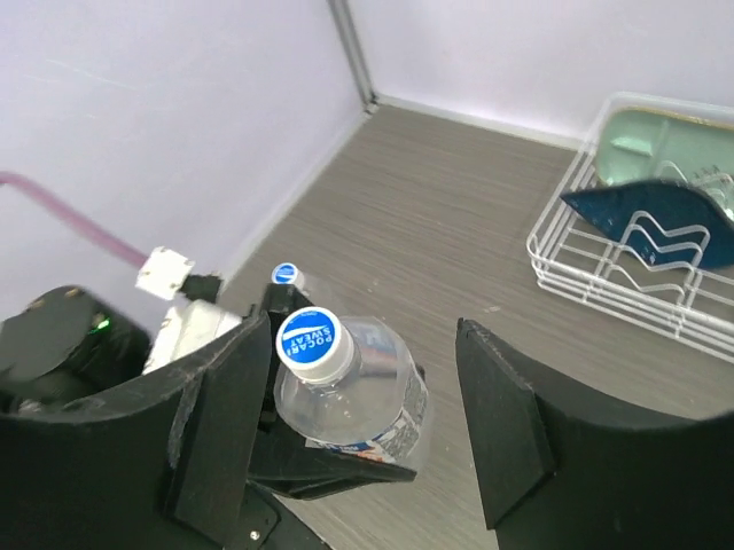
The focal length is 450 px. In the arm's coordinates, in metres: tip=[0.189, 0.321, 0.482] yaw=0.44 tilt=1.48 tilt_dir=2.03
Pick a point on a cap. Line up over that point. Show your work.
Cap: at (314, 346)
Spot straight below the gripper: (479, 507)
Error right in the image ≈ -0.030 m
Error up in the image ≈ 0.013 m
Image right, in the arm's axes = (cos(yaw), sin(yaw)) = (cos(0.44), sin(0.44)) = (0.905, 0.426)
Image up, in the arm's axes = (-sin(yaw), cos(yaw)) = (-0.426, 0.905)
Move = error right * image right + error up * image up = -0.030 * (0.905, 0.426) + 0.013 * (-0.426, 0.905) = (-0.033, -0.001) m
New position = tip + move = (0.189, 0.321) + (-0.033, -0.001) = (0.156, 0.320) m
Length of the move = sqrt((-0.033)^2 + (-0.001)^2) = 0.033 m
Lined up already (within 0.02 m)? 0.033 >= 0.02, so no
